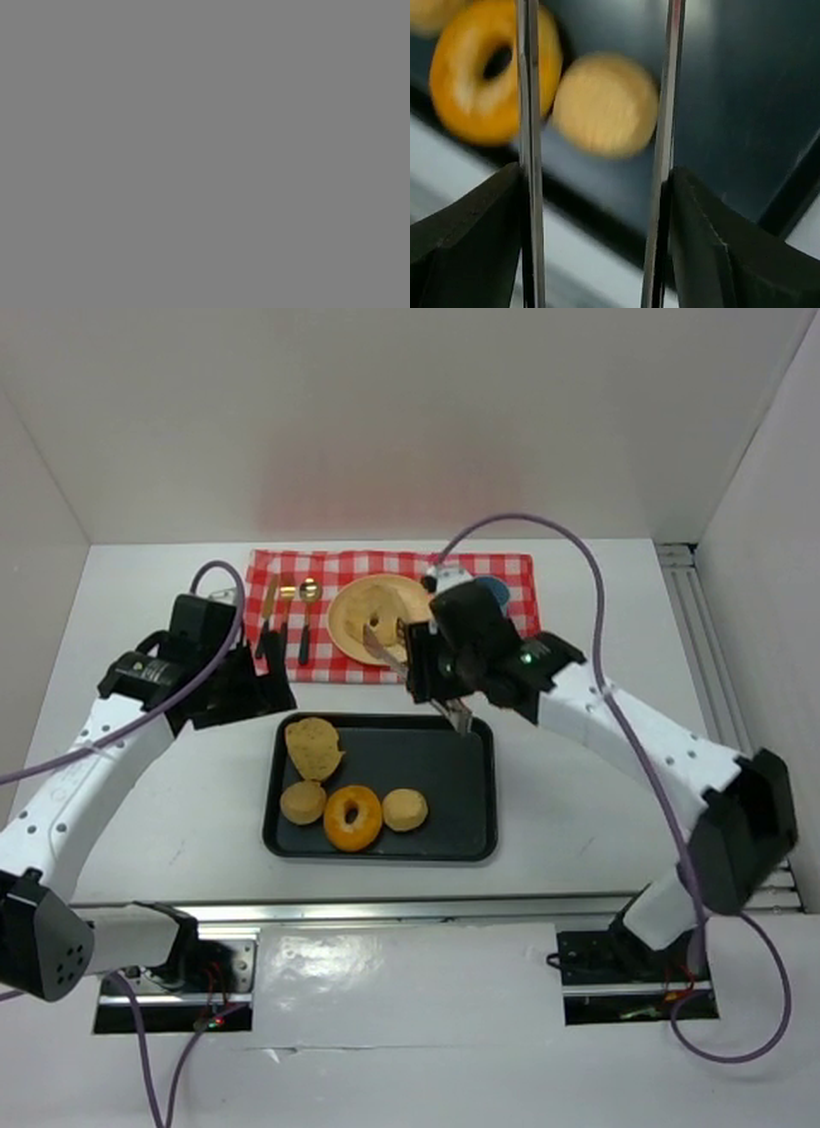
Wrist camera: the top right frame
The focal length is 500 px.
how far is the bun located at (605, 108) away from the gripper tips
A) 297 mm
B) 106 mm
C) 211 mm
D) 150 mm
D)
